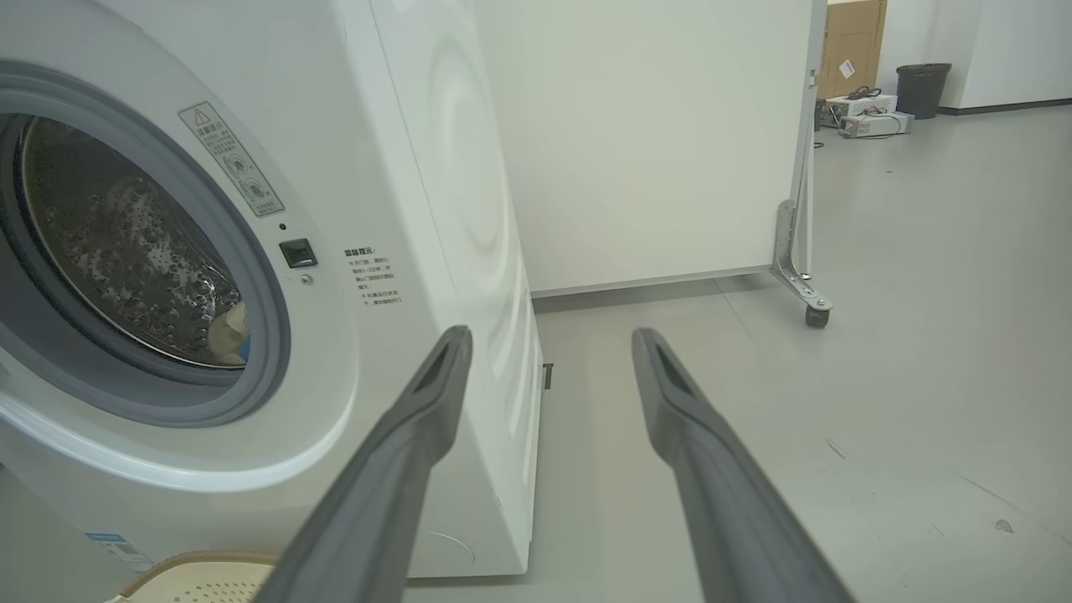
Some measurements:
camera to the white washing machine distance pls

roughly 0.27 m

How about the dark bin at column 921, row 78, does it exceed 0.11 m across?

yes

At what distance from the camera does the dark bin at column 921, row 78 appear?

roughly 2.29 m

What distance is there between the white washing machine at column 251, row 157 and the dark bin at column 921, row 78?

roughly 3.46 m

